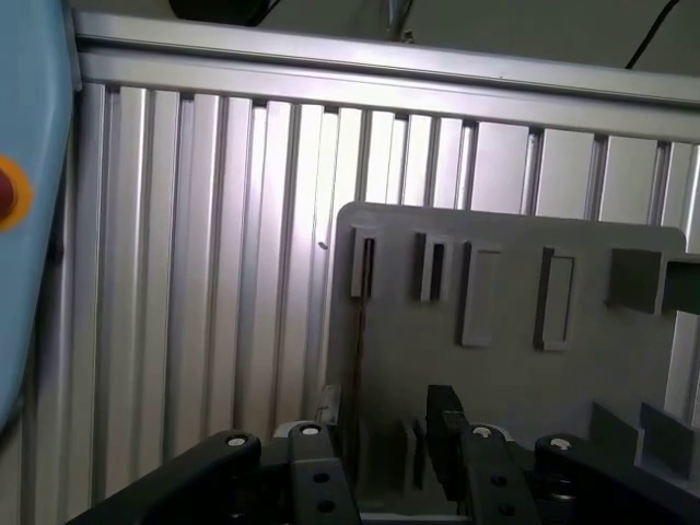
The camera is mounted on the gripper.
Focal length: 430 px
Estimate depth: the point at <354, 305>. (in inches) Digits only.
9.6
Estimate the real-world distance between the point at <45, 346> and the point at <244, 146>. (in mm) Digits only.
159
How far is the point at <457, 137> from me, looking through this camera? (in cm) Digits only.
24.6
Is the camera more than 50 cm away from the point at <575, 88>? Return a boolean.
False
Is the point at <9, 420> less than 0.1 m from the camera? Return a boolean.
False
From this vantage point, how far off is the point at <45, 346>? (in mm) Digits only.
242
